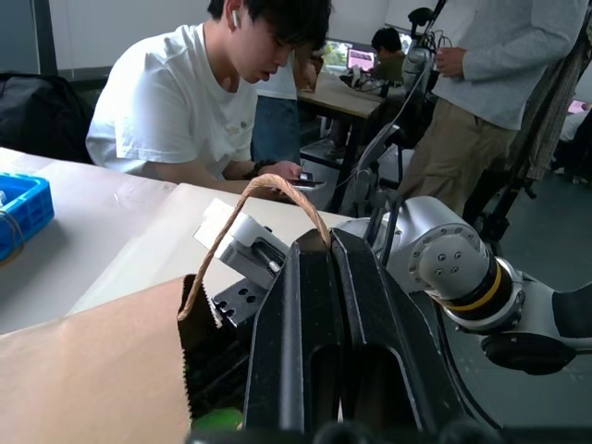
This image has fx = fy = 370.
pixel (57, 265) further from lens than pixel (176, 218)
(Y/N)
N

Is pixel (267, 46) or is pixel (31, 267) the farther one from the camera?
pixel (267, 46)

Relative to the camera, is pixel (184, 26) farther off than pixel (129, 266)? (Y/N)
Y

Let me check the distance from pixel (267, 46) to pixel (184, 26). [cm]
21.3

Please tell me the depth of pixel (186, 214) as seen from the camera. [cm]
55.5

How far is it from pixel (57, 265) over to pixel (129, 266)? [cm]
7.4

